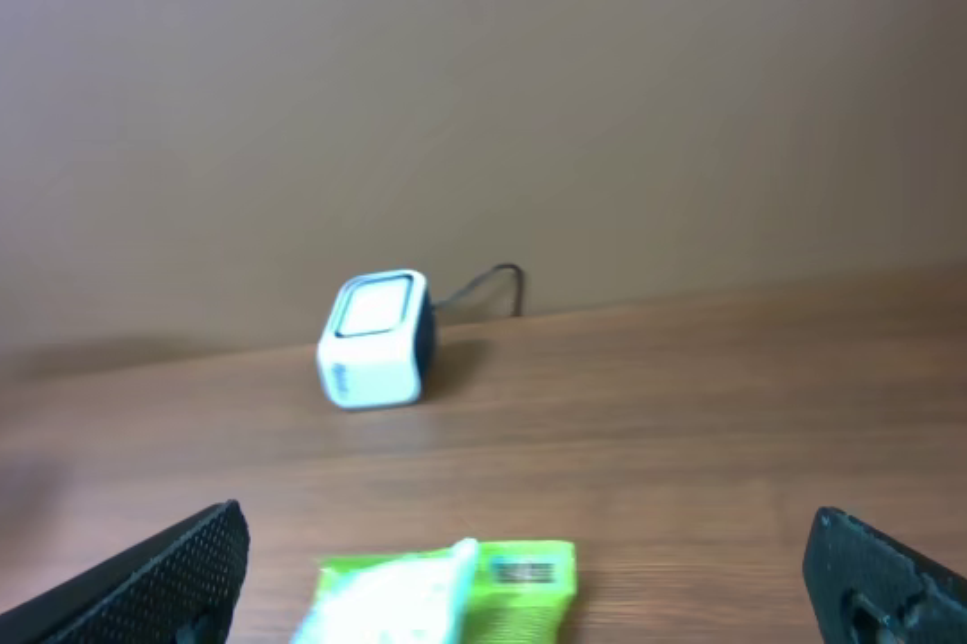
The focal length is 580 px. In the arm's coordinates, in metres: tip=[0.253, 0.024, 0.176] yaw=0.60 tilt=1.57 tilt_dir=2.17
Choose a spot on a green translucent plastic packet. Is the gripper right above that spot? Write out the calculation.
Green translucent plastic packet: pixel (522, 593)
Spot straight below the gripper: below the picture
Offset right in the picture ≈ -0.037 m
Offset up in the picture ≈ 0.137 m
Picture right, in the arm's axes = (cos(yaw), sin(yaw)) = (cos(0.60), sin(0.60)) = (0.825, 0.565)
Picture up, in the arm's axes = (-sin(yaw), cos(yaw)) = (-0.565, 0.825)
Move = offset right × picture right + offset up × picture up = -0.037 × (0.825, 0.565) + 0.137 × (-0.565, 0.825) = (-0.108, 0.092) m
Goal = tip + move = (0.253, 0.024) + (-0.108, 0.092) = (0.145, 0.116) m
Distance to move = √((-0.108)² + 0.092²) = 0.142 m
Lined up (within 0.02 m)? 0.142 ≥ 0.02, so no
